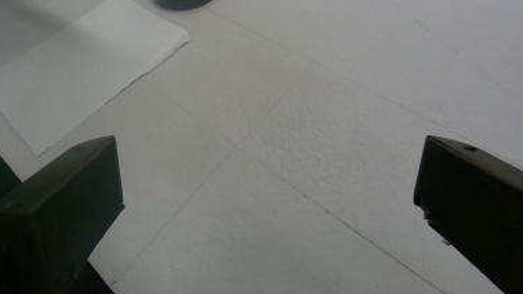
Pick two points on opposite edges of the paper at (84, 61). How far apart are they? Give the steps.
Real size ≈ 14.6 cm
Opposite edges: (8, 119), (150, 12)
Size in pixels = √((150 - 8)² + (119 - 12)²) = 178 px
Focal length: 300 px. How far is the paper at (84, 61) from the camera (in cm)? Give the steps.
Depth = focal length · real size / size in pixels = 300 · 14.6 / 178 = 24.6 cm
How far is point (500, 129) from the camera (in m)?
0.189
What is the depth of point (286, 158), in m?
0.192
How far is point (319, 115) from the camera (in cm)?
20.6
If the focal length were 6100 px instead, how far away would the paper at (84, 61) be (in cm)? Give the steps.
Depth = focal length · real size / size in pixels = 6100 · 14.6 / 178 = 500.3 cm
